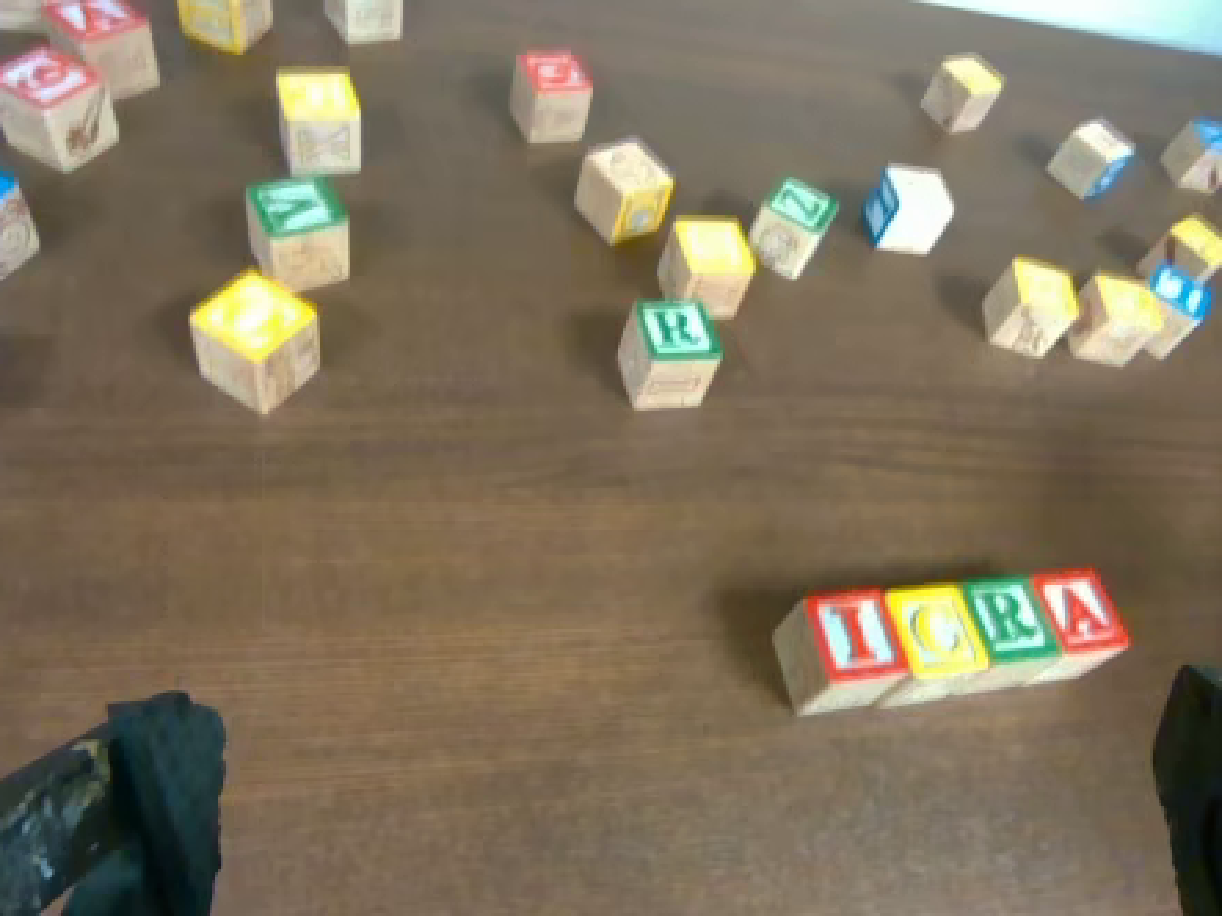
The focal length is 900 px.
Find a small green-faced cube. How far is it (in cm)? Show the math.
Pixel: (302, 241)
Edge pixels: (292, 181), (308, 287)
Apparent size = √((308 - 292)² + (287 - 181)²) = 107 px
Real size ≈ 4.1 cm
Depth = focal length · real size / apparent size = 900 · 4.1 / 107 = 34.5 cm
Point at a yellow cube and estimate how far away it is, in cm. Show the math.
Pixel: (257, 340)
Edge pixels: (218, 293), (296, 387)
Apparent size = √((296 - 218)² + (387 - 293)²) = 122 px
Real size ≈ 4.0 cm
Depth = focal length · real size / apparent size = 900 · 4.0 / 122 = 29.5 cm
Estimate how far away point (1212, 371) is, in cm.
48.3
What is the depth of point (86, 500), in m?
0.284
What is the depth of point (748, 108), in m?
0.520
